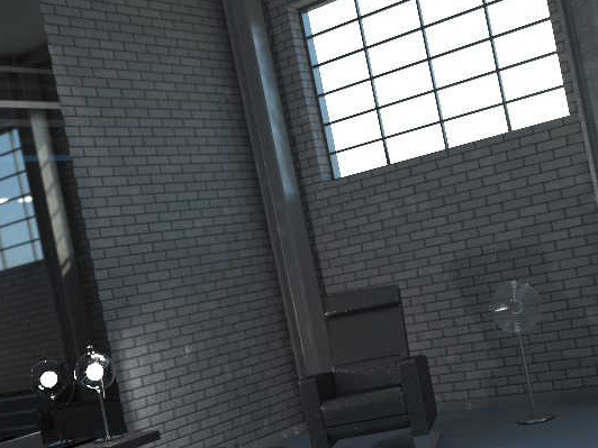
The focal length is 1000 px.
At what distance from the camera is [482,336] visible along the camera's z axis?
755 cm

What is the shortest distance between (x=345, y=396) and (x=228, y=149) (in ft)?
9.20

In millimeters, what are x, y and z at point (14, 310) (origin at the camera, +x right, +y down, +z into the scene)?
(-1737, 531, 6132)

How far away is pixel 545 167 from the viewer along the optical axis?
7.15 m

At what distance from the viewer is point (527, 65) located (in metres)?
7.40

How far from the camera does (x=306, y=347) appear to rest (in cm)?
829

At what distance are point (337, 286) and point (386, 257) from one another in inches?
21.5

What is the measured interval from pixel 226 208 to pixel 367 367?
2.06 m

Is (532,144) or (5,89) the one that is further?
(532,144)

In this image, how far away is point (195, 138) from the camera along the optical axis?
7961 millimetres

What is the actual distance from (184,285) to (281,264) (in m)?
1.07

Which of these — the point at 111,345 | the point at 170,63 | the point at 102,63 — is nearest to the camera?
the point at 111,345

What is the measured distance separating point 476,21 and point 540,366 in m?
2.65

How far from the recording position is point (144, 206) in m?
7.38

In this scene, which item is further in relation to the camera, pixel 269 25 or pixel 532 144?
pixel 269 25

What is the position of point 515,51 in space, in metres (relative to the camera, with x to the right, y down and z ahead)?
(1.61, -1.28, 7.45)

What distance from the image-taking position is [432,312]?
7.80 m

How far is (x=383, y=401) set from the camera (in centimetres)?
609

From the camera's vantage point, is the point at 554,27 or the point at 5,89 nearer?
the point at 5,89

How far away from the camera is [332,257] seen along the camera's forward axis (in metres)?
8.33

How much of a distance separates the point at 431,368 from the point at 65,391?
295 centimetres

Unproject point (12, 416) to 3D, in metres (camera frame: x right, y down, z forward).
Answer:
(-1.71, 1.15, 5.97)

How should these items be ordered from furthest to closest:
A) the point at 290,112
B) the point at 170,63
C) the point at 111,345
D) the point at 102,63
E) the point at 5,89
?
1. the point at 290,112
2. the point at 170,63
3. the point at 102,63
4. the point at 111,345
5. the point at 5,89
